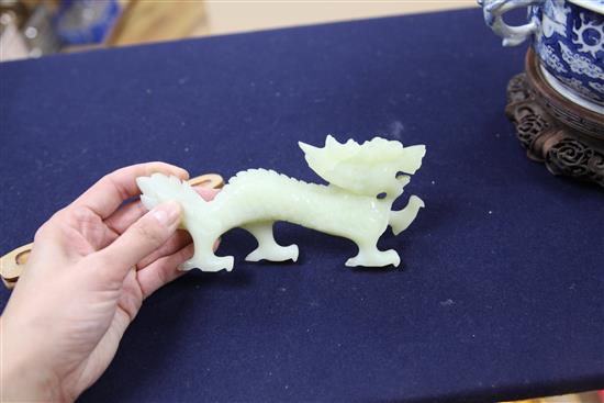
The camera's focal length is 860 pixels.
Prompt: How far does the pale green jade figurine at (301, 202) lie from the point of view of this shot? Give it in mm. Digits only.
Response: 494

